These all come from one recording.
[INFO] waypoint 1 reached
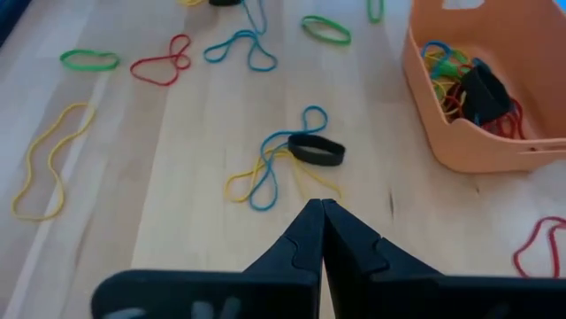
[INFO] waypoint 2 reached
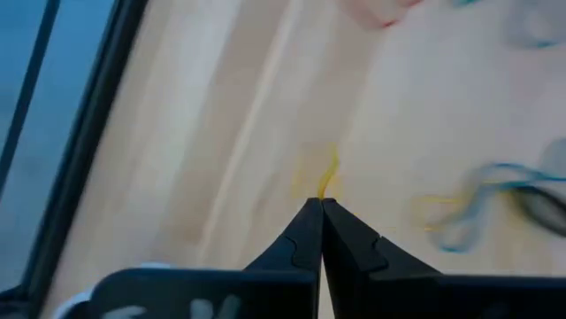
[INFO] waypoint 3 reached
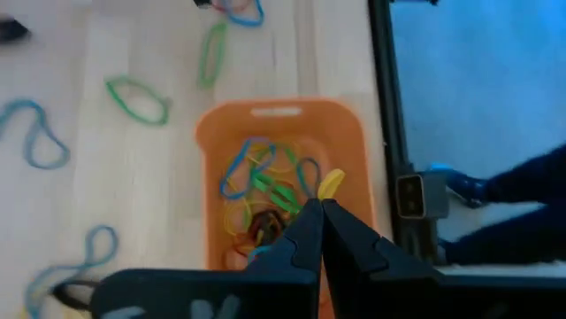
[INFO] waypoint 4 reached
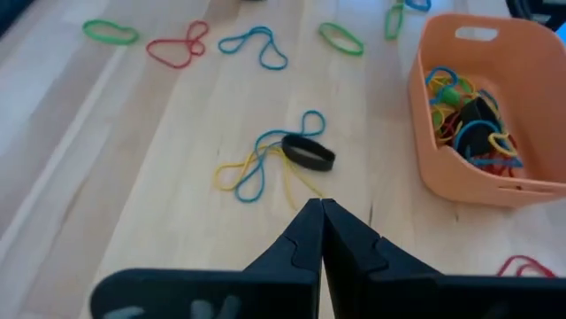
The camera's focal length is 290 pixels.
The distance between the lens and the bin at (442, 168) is 0.258 metres.
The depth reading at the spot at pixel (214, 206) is 0.277 metres.
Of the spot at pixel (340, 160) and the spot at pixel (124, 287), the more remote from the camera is the spot at pixel (340, 160).
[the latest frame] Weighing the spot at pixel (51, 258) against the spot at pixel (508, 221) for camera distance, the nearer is the spot at pixel (51, 258).
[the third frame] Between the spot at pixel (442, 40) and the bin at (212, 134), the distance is 1.106 metres.
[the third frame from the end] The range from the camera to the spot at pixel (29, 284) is 0.315 metres.
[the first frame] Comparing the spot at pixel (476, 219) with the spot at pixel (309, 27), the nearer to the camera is the spot at pixel (476, 219).
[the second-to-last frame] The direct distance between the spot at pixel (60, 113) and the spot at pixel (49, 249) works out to 0.137 metres.
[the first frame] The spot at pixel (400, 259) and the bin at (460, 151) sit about 0.232 metres from each other.
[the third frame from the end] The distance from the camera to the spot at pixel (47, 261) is 0.313 metres.
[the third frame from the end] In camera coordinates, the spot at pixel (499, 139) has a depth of 0.234 metres.
